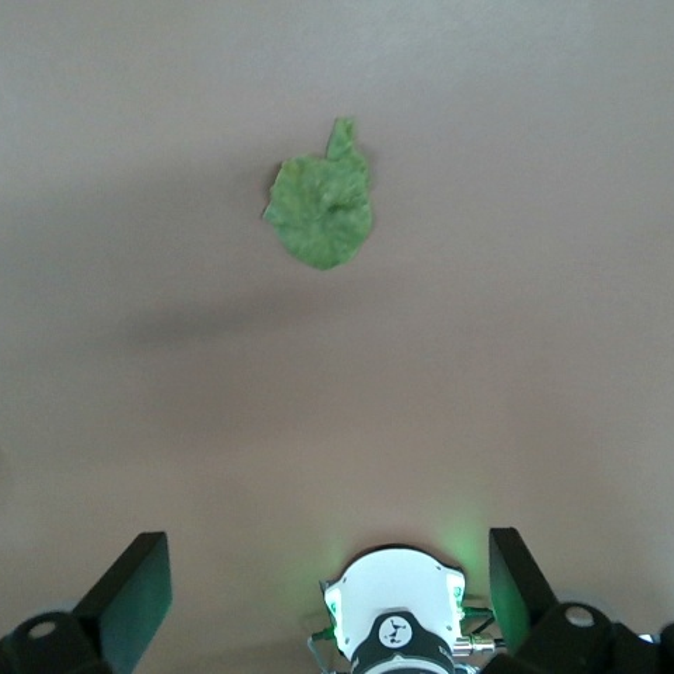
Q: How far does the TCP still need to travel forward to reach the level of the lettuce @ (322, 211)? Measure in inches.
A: 14.0 inches
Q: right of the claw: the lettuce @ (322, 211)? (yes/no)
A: no
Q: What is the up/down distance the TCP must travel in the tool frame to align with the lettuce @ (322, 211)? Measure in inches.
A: up 5.4 inches
